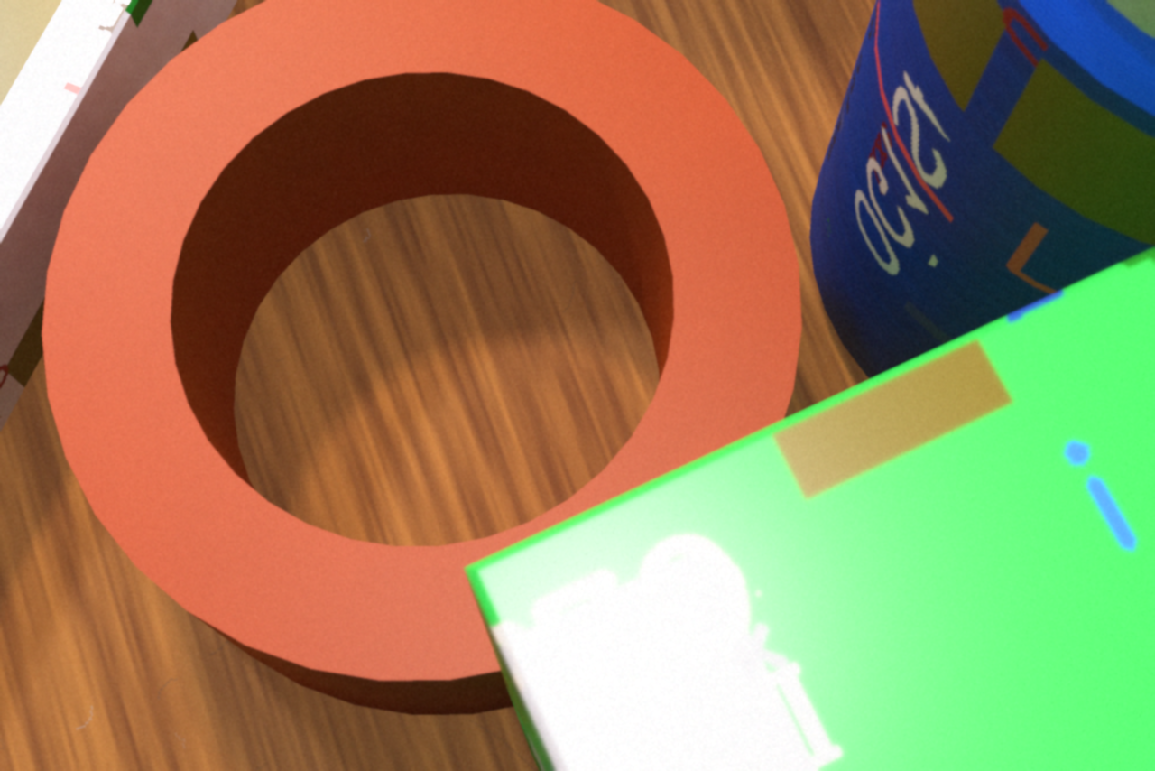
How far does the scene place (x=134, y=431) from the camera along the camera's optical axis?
0.804 ft

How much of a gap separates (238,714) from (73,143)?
10.0 centimetres

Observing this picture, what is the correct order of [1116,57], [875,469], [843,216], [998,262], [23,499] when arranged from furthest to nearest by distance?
1. [23,499]
2. [843,216]
3. [998,262]
4. [1116,57]
5. [875,469]

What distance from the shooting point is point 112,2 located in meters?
0.279

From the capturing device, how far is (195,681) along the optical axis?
28.2cm

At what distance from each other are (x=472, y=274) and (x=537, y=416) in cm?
2.9

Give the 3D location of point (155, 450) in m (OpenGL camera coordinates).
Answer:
(-0.062, -0.009, -0.244)

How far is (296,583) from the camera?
0.782 ft

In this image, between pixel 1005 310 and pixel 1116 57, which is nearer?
pixel 1116 57

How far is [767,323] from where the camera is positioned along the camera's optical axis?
25.0 centimetres

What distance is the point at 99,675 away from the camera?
11.12 inches

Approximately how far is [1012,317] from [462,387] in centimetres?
18.0

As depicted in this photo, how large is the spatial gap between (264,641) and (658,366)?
9.4 centimetres

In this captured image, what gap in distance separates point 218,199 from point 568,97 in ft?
0.188

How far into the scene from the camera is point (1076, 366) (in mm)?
123

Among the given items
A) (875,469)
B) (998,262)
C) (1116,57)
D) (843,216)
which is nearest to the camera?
(875,469)

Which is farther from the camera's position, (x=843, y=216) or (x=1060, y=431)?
(x=843, y=216)

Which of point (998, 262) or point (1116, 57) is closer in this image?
point (1116, 57)

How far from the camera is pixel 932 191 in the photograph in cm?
22.4

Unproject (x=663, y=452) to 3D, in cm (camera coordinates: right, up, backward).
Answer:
(1.3, -1.0, -24.4)

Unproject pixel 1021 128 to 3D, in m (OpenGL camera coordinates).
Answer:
(0.052, 0.030, -0.194)

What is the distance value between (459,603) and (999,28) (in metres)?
0.109

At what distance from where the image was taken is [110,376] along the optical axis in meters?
0.248
